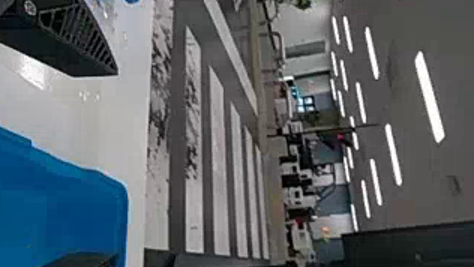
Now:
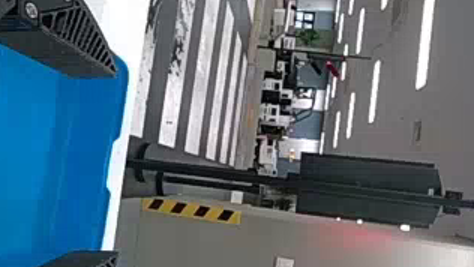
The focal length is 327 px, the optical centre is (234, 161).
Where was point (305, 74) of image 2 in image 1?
[319, 151]
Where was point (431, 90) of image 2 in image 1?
[452, 143]
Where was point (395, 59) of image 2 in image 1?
[403, 119]
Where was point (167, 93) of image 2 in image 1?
[187, 199]
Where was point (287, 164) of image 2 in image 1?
[324, 245]
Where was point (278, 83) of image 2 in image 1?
[294, 165]
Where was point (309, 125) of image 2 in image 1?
[336, 200]
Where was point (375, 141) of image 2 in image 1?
[412, 203]
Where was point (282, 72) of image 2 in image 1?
[296, 155]
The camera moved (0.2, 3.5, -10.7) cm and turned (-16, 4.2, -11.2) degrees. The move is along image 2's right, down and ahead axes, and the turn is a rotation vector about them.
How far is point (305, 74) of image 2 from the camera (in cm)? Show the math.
Match in image 1: (319, 151)
Lens distortion: small
Corrected for the turn = (319, 151) rotated by (16, -4.2, 11.2) degrees = (306, 73)
Shift in x = 306 - 305 = 1 px, too small to triangulate
Depth ≈ 944.9 cm
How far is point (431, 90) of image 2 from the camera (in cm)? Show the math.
Match in image 1: (452, 143)
Lens distortion: small
Corrected for the turn = (452, 143) rotated by (16, -4.2, 11.2) degrees = (434, 92)
Shift in x = 434 - 431 = 3 px, too small to triangulate
Depth ≈ 410.7 cm
